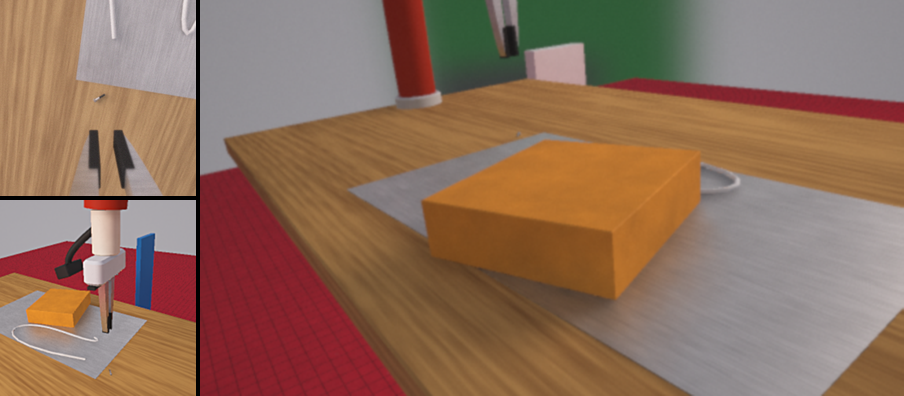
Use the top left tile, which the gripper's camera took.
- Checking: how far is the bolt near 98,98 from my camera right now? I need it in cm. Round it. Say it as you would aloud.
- twenty-three centimetres
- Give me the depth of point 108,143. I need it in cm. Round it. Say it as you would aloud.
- twenty-six centimetres
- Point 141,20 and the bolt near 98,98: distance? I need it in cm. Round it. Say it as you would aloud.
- ten centimetres
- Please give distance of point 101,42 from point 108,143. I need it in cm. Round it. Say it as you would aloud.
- fourteen centimetres
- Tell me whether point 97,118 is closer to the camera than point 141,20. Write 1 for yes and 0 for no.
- 0
